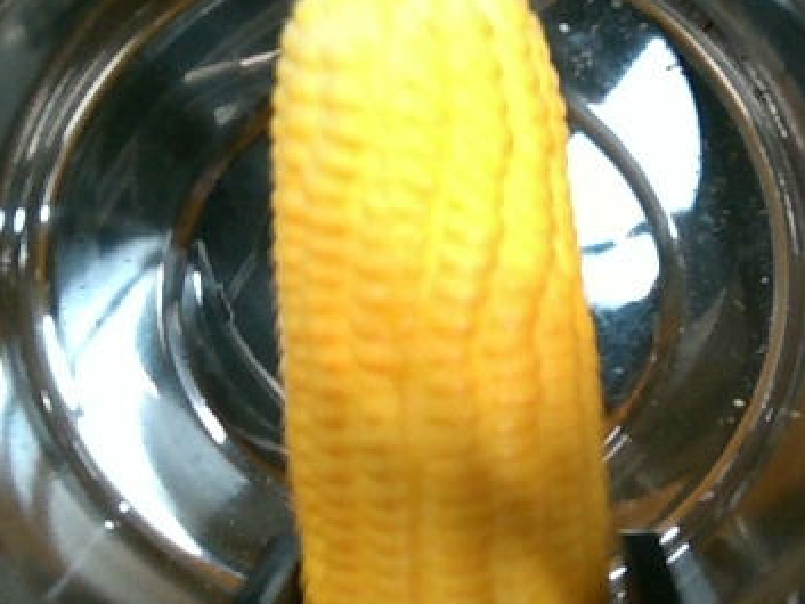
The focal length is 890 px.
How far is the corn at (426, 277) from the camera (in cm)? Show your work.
True span ~ 4.8 cm
Edges: (276, 292), (580, 262)
Span in the image = sqrt((580 - 276)**2 + (292 - 262)**2) = 305 px
Depth = focal length * true span / span in the image = 890 * 4.8 / 305 = 14.0 cm
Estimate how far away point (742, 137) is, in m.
0.230
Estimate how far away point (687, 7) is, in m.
0.205
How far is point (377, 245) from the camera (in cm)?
13.0
